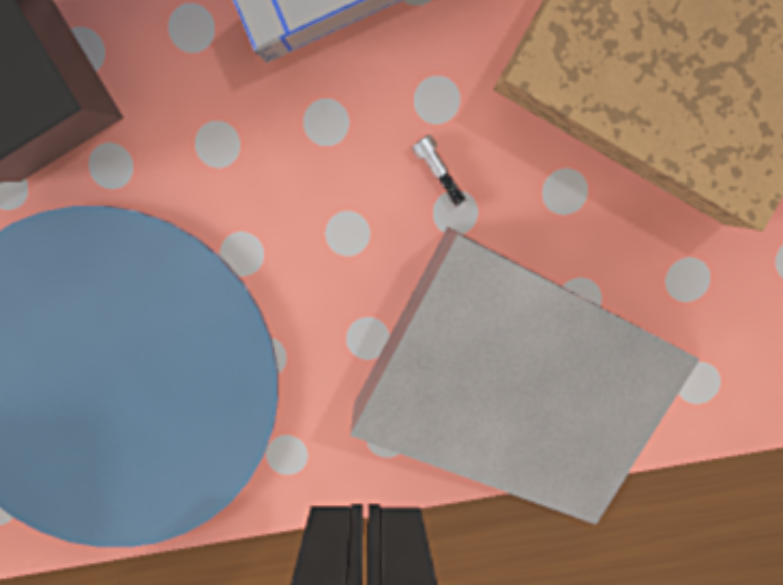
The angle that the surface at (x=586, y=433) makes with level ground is 21°.
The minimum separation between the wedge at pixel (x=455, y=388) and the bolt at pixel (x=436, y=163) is 5 mm.
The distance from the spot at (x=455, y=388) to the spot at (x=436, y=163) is 57 mm.
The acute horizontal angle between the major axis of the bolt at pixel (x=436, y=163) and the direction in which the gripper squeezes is 55°.
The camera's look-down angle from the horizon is 82°.
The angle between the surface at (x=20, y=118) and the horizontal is 0°.
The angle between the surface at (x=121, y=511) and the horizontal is 0°.
